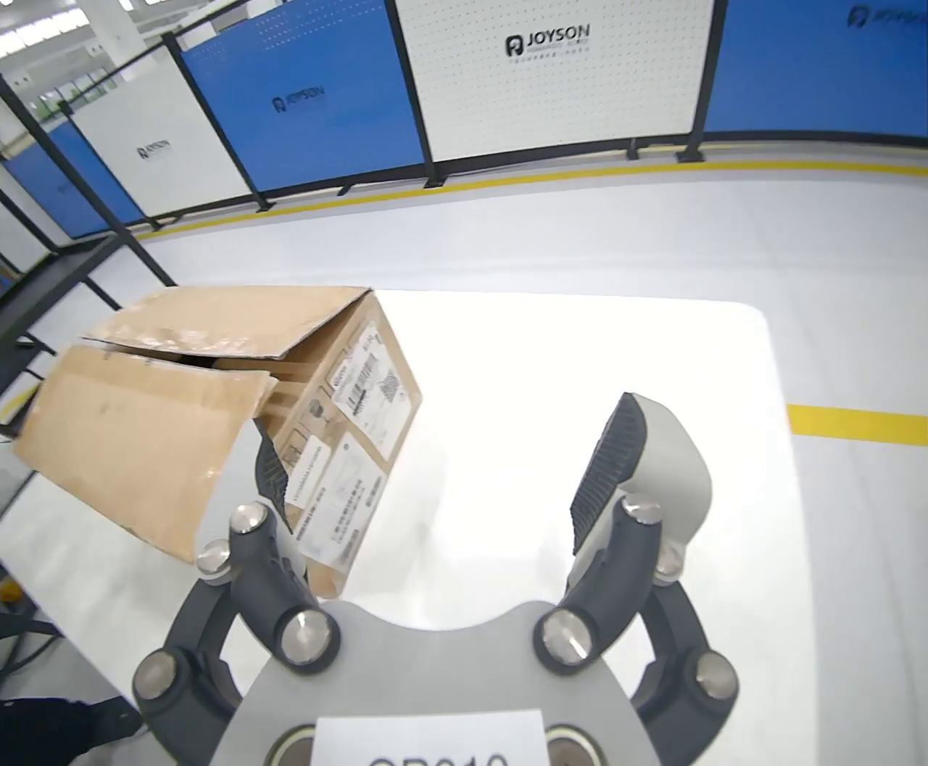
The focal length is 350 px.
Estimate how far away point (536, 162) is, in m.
2.098
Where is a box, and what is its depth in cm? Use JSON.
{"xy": [136, 418], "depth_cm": 25.9}
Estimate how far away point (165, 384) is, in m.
0.268
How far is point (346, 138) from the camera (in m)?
2.128
